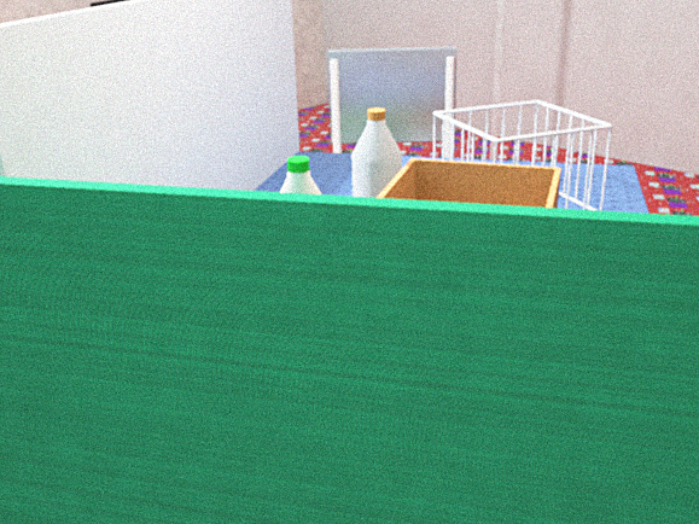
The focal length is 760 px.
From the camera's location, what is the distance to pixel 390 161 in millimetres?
1302

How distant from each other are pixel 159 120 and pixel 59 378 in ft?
2.470

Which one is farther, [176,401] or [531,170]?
[531,170]

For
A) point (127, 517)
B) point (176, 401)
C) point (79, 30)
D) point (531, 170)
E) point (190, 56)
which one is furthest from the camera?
point (190, 56)

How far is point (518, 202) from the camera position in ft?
4.315

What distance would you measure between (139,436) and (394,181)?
62.1 centimetres

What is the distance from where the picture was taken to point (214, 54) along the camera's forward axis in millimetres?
1624

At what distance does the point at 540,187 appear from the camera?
129.3 centimetres

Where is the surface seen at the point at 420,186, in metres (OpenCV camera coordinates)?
(0.128, -0.136, 1.360)

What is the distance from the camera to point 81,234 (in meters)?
0.692

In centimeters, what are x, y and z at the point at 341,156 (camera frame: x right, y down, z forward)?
(-2.4, -30.5, 217.8)

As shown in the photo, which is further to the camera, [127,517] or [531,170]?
[531,170]

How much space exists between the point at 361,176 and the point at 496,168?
23.4 centimetres

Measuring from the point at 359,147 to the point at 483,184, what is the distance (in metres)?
0.226

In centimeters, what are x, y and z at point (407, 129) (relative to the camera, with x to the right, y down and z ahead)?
(19.6, -44.8, 255.7)

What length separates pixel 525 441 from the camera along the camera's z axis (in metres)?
0.664

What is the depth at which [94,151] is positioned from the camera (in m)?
1.215

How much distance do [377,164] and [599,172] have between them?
915mm

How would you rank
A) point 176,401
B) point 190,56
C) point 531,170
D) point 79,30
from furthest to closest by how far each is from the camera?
point 190,56 > point 531,170 > point 79,30 > point 176,401

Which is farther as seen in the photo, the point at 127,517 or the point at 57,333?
the point at 127,517

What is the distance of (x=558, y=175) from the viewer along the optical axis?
1238mm

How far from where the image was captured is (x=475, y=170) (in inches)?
51.86

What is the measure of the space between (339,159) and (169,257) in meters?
1.500
